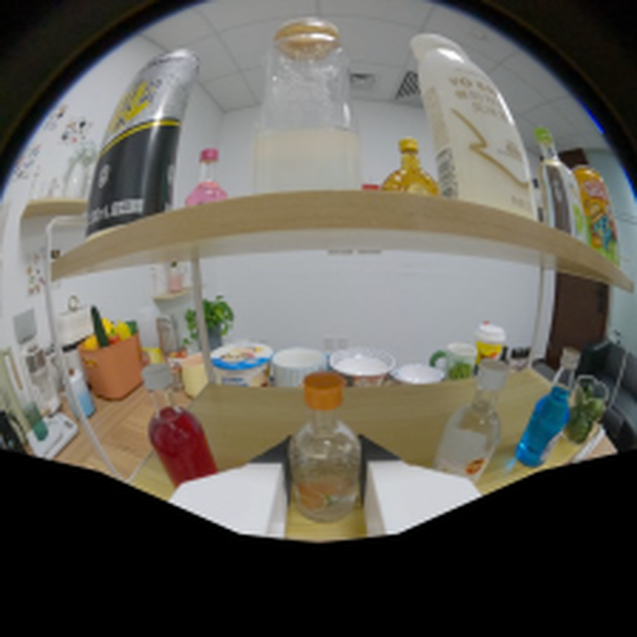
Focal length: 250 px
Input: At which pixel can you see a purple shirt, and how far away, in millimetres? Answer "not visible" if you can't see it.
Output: not visible
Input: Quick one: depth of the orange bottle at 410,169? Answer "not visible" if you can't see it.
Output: 173 millimetres
